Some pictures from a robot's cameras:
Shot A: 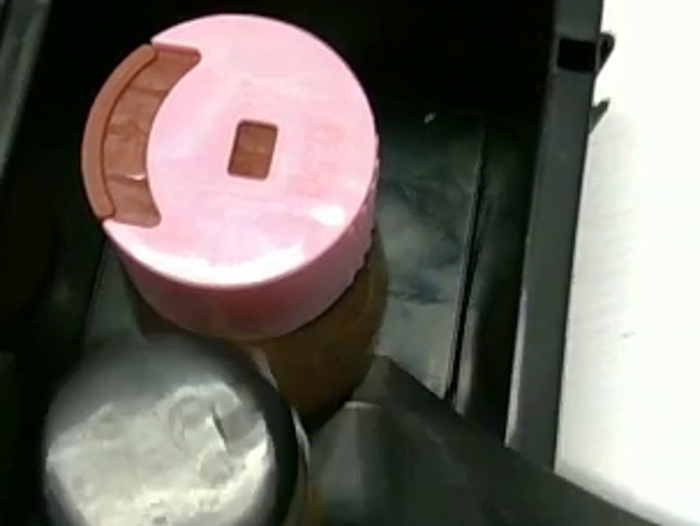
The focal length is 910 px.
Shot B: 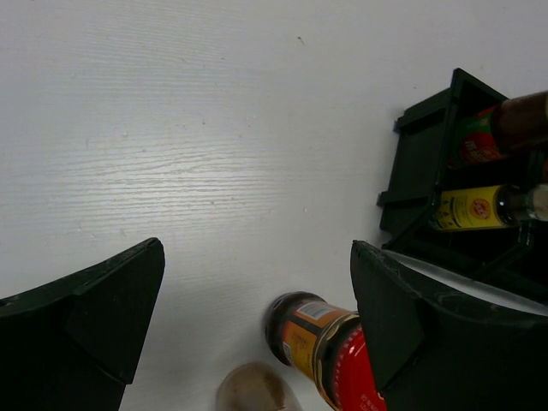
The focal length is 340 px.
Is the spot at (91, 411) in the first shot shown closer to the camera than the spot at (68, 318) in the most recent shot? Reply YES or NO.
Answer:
NO
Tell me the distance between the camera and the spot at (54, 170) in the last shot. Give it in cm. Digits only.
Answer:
26.2
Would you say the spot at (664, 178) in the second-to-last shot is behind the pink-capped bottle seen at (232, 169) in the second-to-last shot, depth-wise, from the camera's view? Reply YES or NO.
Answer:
YES
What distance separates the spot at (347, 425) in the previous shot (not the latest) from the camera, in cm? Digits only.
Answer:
23.6
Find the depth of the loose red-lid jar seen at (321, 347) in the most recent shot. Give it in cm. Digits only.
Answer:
21.2
